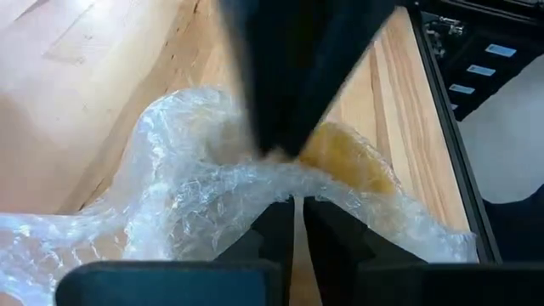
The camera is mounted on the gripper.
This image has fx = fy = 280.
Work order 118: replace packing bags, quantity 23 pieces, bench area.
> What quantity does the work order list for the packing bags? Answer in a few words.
23 pieces
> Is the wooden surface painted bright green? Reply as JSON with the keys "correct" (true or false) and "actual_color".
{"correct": false, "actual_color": "light brown"}
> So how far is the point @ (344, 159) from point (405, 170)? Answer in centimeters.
It's about 10.8cm.
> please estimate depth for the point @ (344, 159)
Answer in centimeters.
Approximately 12.5cm.
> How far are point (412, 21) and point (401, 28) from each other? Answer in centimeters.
About 2.3cm, straight-line.
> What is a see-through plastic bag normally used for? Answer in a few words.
Holding or wrapping items.
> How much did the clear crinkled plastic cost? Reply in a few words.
Can't tell from the photo.
